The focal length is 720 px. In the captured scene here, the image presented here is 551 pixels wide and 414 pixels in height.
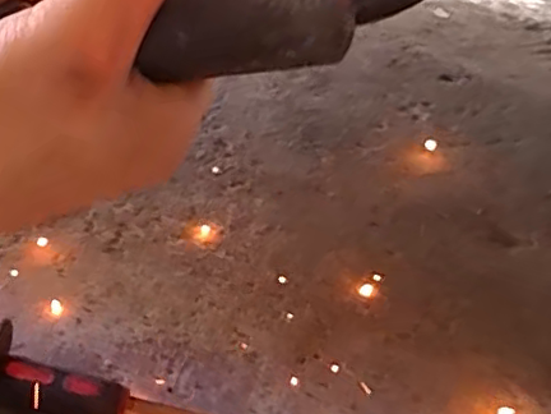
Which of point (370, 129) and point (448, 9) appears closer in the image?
point (370, 129)

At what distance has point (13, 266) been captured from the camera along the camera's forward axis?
631 mm

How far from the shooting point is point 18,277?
0.619 meters

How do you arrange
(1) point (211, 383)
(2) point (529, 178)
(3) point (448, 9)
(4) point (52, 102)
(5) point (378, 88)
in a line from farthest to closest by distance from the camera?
(3) point (448, 9), (5) point (378, 88), (2) point (529, 178), (1) point (211, 383), (4) point (52, 102)

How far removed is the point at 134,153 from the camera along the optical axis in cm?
21.5

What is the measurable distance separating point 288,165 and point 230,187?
0.261 feet

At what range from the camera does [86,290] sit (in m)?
0.621

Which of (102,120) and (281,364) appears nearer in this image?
(102,120)

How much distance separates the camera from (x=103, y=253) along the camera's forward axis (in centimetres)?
66.9

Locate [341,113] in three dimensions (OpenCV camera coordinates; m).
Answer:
(0.072, -0.111, 0.939)

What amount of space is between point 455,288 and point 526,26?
2.213ft

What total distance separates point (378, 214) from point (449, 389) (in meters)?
0.229

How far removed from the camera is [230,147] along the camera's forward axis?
84.5 centimetres

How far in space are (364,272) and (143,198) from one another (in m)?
0.230

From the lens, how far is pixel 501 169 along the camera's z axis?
0.864m

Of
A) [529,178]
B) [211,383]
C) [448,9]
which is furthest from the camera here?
[448,9]

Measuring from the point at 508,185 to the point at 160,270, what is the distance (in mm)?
388

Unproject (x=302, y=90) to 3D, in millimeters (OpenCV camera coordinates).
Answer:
(28, -147, 977)

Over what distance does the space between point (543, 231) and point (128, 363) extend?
0.432 m

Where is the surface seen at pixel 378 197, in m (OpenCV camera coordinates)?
(0.099, -0.008, 0.795)

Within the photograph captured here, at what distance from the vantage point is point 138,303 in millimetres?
618

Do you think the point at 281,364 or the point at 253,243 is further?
the point at 253,243

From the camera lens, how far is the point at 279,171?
81.4 centimetres
